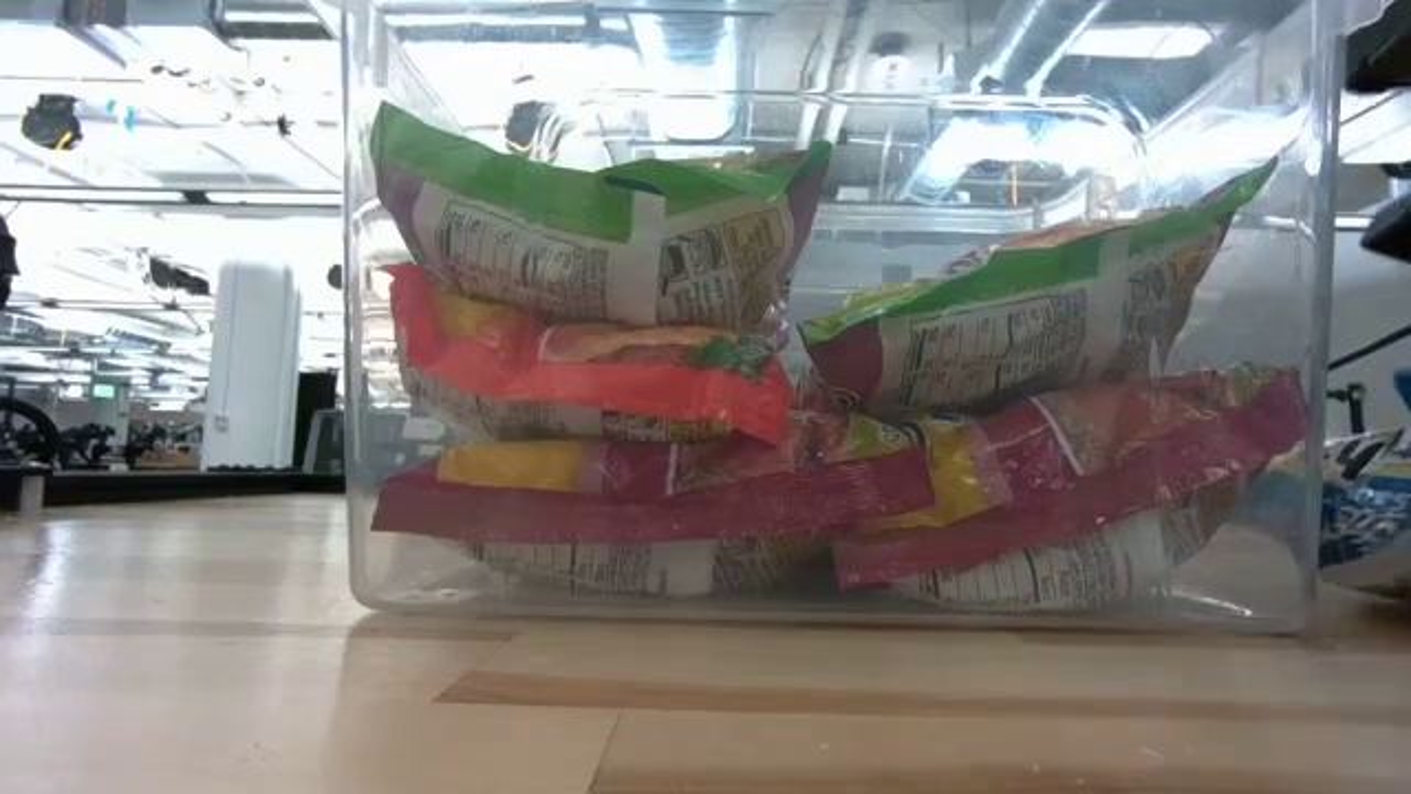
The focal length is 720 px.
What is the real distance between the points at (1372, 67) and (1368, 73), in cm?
0.4
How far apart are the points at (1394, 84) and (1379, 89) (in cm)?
0.4
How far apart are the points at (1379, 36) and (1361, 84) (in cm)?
2.0
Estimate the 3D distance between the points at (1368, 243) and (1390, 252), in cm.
0.8
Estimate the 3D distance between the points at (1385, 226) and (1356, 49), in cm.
7.8
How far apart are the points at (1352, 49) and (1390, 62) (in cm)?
1.1
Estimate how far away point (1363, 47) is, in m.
0.218
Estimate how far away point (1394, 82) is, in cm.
22.6
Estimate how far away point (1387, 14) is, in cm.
20.8
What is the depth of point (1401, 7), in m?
0.202
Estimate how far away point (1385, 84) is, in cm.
22.7
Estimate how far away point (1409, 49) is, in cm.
21.2
